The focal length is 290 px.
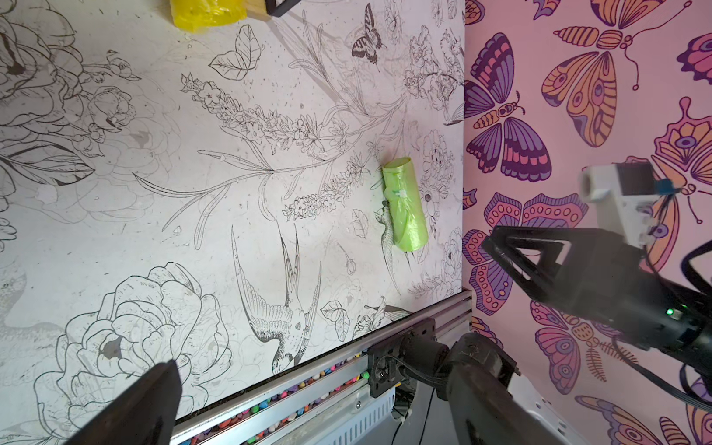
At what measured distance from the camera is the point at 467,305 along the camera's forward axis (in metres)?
0.756

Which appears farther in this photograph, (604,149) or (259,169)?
(604,149)

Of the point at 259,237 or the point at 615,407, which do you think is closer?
the point at 259,237

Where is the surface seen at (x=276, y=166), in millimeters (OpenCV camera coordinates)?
(-90, -58, 315)

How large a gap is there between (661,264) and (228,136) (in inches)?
28.31

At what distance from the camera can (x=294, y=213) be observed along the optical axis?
0.338m

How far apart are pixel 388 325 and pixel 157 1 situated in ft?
1.608

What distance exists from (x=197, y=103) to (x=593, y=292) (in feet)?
1.212

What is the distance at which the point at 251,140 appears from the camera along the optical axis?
289 millimetres

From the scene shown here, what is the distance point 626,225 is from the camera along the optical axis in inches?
11.99

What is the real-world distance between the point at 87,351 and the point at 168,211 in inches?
4.31

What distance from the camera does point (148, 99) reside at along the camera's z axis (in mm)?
215

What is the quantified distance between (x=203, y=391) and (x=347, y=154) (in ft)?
1.004

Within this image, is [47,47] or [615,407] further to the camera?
[615,407]

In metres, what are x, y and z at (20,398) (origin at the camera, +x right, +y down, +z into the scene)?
(-0.217, 0.107, 0.164)

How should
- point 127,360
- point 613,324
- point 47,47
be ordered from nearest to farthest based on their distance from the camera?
point 47,47
point 127,360
point 613,324

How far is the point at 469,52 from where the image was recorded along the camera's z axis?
0.763 meters

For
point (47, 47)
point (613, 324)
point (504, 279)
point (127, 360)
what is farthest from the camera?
point (504, 279)

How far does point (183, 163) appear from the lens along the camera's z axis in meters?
0.238

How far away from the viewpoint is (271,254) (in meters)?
0.313

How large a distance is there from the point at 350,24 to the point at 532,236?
0.336m

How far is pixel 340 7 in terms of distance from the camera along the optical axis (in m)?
0.388

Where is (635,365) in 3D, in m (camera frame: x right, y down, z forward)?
(0.488, 0.235, 0.602)
